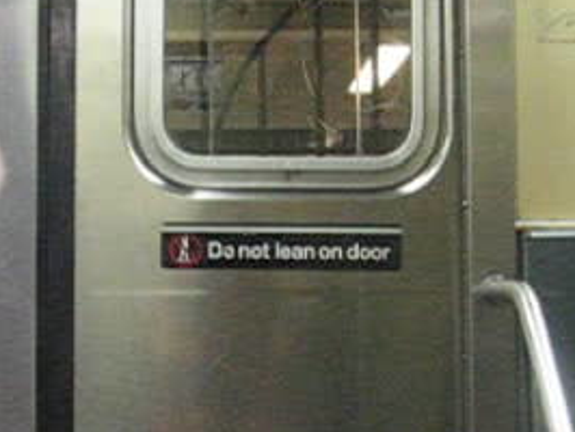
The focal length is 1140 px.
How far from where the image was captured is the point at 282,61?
2152mm

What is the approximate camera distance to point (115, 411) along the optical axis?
2063 millimetres

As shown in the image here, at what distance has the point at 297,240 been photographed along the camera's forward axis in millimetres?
2107

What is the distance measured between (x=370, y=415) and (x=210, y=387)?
0.30 metres

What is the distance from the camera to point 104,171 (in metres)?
2.11

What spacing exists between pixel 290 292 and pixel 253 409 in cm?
23

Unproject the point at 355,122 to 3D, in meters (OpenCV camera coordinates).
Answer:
(0.13, -0.18, 2.16)

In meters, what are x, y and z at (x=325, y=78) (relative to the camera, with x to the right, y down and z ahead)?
(0.07, -0.26, 2.15)

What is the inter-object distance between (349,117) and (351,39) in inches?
5.8

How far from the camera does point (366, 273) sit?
2115 millimetres

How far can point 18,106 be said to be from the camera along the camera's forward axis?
6.87ft

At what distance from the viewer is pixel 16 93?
2.09 metres

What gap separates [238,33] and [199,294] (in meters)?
0.49

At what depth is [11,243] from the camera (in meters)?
2.07

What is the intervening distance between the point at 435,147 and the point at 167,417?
708mm

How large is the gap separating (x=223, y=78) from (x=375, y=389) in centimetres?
64

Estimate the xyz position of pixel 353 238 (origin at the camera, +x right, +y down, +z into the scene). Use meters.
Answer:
(0.12, 0.04, 2.12)

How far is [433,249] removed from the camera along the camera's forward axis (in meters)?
2.13
